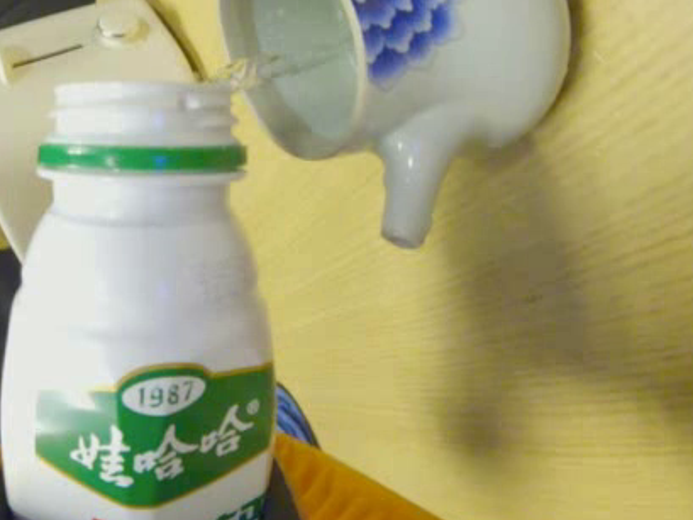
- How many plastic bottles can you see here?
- Just one.
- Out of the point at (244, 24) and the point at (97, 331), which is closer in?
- the point at (97, 331)
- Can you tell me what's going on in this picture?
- Clear liquid is streaming between an open white bottle with a green label and a tilted pale ceramic pot with a blue pattern, in front of a light wood-grain surface.
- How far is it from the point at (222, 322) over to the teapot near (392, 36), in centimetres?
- 5.4 centimeters
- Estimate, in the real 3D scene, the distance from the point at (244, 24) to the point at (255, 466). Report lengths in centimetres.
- 9.5 centimeters
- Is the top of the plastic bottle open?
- Yes, the bottle has no cap on it.
